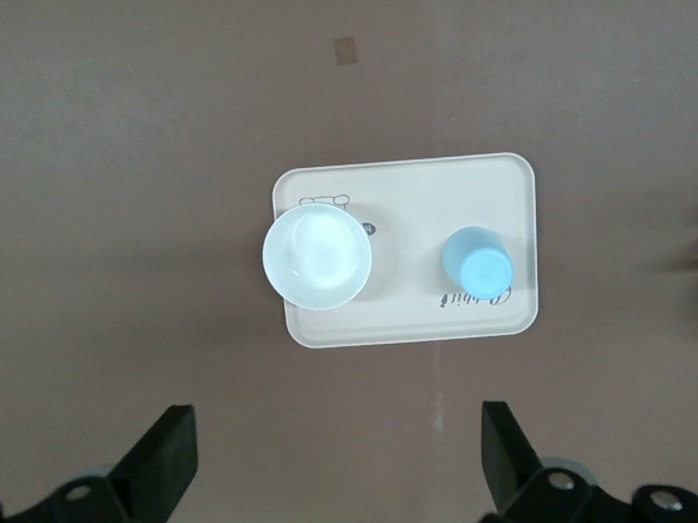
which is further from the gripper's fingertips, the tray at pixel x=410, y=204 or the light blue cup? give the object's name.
the tray
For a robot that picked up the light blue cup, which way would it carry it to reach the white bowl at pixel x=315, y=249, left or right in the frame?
left
